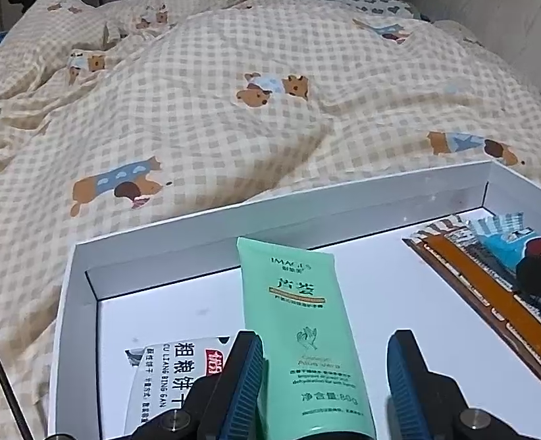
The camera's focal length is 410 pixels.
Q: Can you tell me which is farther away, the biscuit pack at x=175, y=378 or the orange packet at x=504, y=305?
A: orange packet
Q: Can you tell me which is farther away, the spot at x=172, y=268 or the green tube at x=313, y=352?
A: spot at x=172, y=268
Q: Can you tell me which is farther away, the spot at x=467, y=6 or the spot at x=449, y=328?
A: spot at x=467, y=6
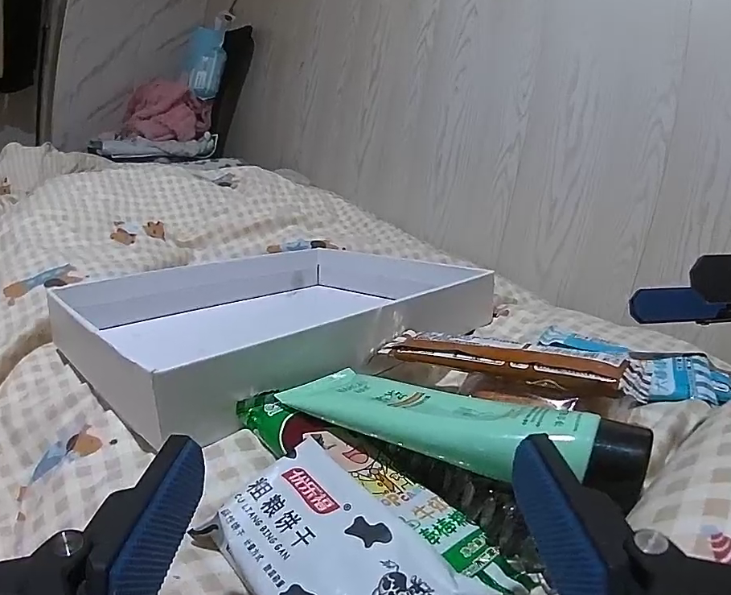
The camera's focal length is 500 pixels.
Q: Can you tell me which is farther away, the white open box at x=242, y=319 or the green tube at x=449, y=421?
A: white open box
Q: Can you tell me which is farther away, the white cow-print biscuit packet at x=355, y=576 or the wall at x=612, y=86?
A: wall
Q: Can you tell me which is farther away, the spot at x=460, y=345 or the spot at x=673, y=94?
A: spot at x=673, y=94
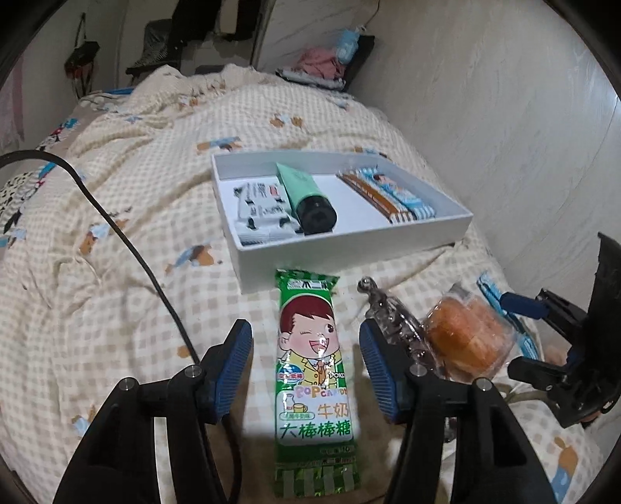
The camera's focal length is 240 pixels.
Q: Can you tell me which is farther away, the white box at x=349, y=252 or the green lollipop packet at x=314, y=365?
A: white box
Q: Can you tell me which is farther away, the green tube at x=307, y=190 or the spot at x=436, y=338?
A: green tube at x=307, y=190
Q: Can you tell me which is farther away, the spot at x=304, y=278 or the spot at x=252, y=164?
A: spot at x=252, y=164
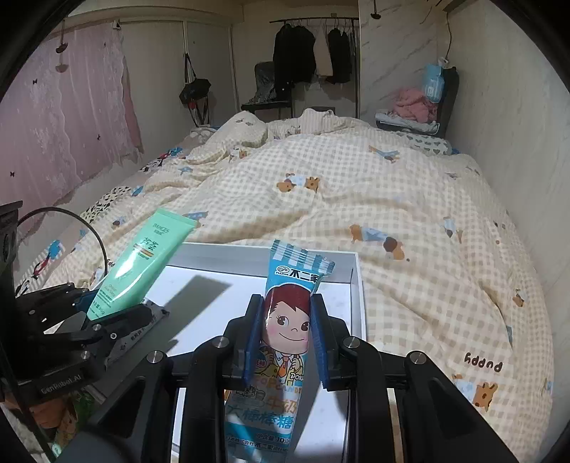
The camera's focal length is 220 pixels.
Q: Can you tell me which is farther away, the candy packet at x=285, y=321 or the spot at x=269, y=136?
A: spot at x=269, y=136
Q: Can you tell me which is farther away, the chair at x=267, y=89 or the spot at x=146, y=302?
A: chair at x=267, y=89
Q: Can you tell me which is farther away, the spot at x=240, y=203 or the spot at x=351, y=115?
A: spot at x=351, y=115
